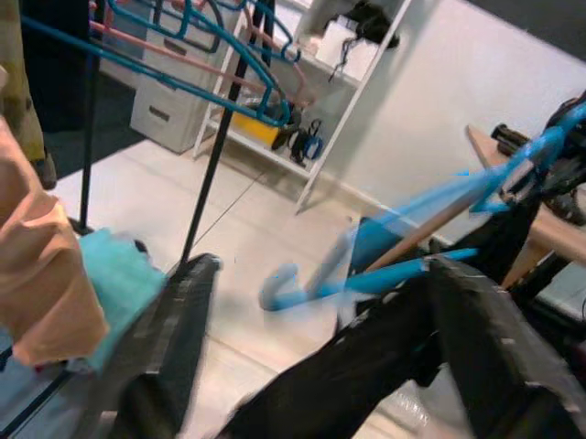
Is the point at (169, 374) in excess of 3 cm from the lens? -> yes
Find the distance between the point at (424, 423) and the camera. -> I'd say 101.7 cm.
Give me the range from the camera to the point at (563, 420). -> I'd say 6.2 cm.
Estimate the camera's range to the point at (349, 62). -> The camera is 129.3 cm from the point at (349, 62).
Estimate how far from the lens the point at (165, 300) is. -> The point at (165, 300) sits about 8.2 cm away.
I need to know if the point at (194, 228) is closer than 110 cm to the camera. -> yes
